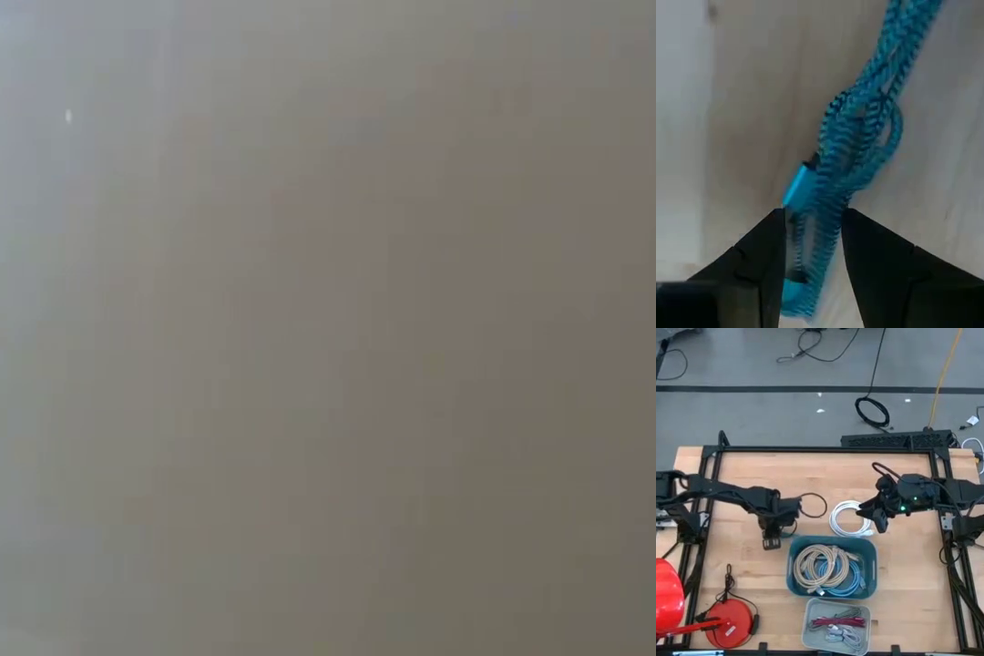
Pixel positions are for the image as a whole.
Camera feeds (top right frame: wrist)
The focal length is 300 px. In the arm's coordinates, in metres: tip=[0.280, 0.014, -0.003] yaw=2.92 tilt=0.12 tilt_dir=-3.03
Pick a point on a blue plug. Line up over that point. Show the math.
Blue plug: pixel (801, 186)
Where the gripper would land: (812, 217)
Offset right in the image ≈ -0.005 m
Offset up in the image ≈ 0.012 m
Image right, in the arm's axes = (cos(yaw), sin(yaw)) = (cos(2.92), sin(2.92)) = (-0.976, 0.220)
Image up, in the arm's axes = (-sin(yaw), cos(yaw)) = (-0.220, -0.976)
Move = offset right × image right + offset up × image up = -0.005 × (-0.976, 0.220) + 0.012 × (-0.220, -0.976) = (0.002, -0.013) m
Goal = tip + move = (0.280, 0.014) + (0.002, -0.013) = (0.282, 0.001) m
Distance to move = √(0.002² + (-0.013)²) = 0.013 m
Lined up already (within 0.02 m)? 0.013 < 0.02, so yes
